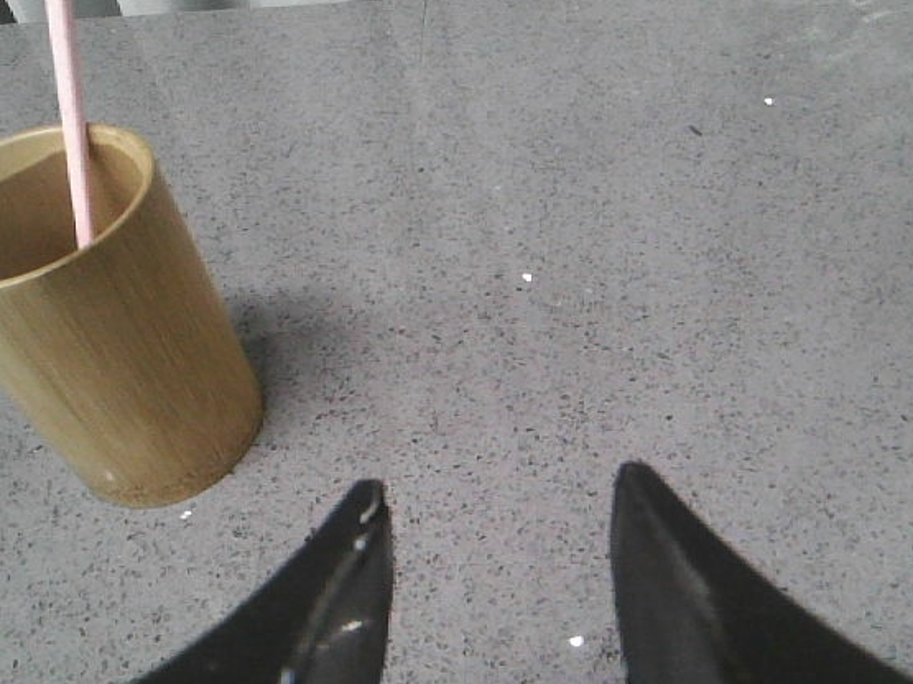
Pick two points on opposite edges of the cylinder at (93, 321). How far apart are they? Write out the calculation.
Physical size ≈ 14.7 cm
Endpoints: (6, 138), (179, 500)
Apparent size = √((179 − 6)² + (500 − 138)²) = 401 px
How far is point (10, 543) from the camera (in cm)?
31.9
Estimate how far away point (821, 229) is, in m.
0.412
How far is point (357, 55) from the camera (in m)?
0.558
